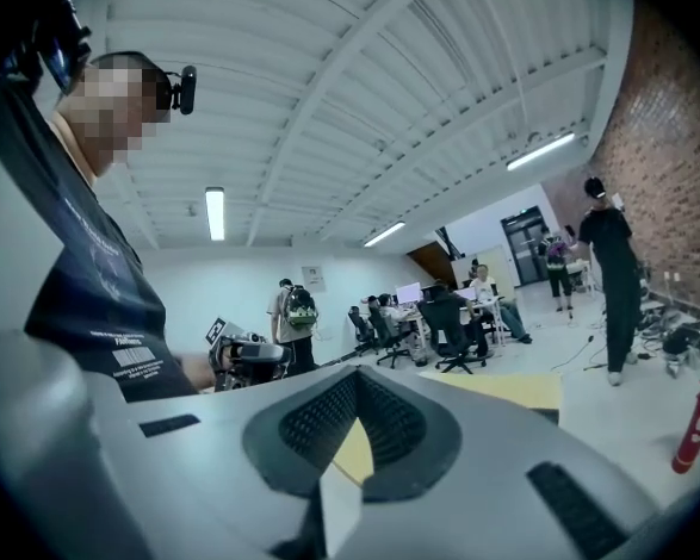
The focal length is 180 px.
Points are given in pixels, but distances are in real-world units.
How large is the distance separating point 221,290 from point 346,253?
117.51 inches

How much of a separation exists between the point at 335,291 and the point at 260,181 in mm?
2723

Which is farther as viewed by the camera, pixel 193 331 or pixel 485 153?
pixel 193 331

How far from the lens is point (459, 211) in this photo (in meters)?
3.534

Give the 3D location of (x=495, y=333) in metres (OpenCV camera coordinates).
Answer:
(2.443, 0.894, 2.450)

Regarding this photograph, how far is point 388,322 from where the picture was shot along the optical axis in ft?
9.359

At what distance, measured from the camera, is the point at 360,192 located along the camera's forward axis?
2.871 m

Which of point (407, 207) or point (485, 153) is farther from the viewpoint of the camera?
point (407, 207)

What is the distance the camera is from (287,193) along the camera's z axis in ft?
8.204

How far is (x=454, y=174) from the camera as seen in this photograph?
2.678 metres

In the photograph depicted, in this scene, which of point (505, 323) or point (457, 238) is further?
point (457, 238)

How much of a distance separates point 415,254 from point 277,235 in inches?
180.34

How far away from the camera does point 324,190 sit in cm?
263.2

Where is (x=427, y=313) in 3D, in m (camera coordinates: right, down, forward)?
(0.929, 0.409, 2.029)

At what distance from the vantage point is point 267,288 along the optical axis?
131.87 inches

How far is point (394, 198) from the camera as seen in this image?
3237 millimetres

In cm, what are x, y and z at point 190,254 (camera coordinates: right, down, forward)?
(-294.6, -47.6, 268.6)

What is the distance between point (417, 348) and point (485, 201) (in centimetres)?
330.1

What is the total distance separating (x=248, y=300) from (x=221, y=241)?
1.309 m

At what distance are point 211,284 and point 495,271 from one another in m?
7.358

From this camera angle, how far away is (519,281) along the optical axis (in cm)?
608.2

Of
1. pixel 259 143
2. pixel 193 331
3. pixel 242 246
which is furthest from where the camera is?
pixel 242 246

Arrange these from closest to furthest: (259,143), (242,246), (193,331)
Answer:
(259,143) < (193,331) < (242,246)
